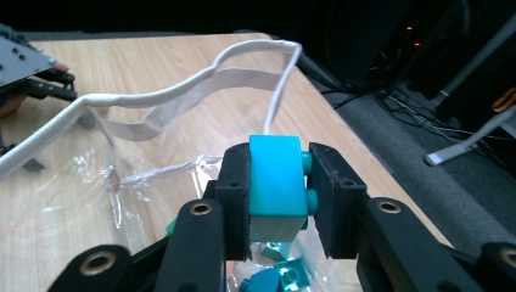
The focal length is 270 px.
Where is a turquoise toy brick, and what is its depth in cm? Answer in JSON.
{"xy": [276, 177], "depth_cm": 9.2}
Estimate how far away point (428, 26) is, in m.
1.633
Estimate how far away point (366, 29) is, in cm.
146.2
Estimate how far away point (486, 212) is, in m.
1.404
